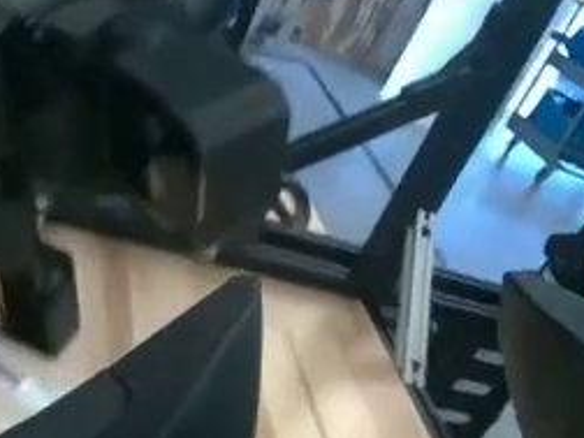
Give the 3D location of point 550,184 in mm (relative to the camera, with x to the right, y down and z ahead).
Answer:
(1755, -239, 5012)

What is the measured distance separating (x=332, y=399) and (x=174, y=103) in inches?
16.37

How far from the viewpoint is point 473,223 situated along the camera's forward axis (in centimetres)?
381.9

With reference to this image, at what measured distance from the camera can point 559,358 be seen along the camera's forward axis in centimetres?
8.6

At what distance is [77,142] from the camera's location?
0.707 feet

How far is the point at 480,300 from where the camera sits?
794 mm

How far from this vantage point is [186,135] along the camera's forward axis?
191 millimetres

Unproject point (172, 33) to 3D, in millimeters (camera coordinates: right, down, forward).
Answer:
(-33, -52, 209)

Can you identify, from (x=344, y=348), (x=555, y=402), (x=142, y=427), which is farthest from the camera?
(x=344, y=348)

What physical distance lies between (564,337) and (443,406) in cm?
75.9

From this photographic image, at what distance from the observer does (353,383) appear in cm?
59.9

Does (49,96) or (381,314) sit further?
(381,314)

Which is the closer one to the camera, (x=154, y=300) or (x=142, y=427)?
(x=142, y=427)

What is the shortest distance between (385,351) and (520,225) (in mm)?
3619

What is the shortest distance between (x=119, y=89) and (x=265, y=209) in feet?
0.178

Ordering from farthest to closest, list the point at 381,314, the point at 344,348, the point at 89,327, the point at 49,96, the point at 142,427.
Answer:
the point at 381,314 → the point at 344,348 → the point at 89,327 → the point at 49,96 → the point at 142,427

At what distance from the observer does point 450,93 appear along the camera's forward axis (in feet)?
2.040

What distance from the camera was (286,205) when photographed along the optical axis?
800 mm

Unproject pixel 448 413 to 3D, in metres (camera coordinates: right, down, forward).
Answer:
(0.169, 0.208, 0.814)

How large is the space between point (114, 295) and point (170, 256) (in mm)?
85

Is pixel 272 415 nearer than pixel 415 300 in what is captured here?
Yes

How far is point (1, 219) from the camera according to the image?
203 millimetres

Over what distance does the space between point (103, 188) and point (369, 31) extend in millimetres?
5006
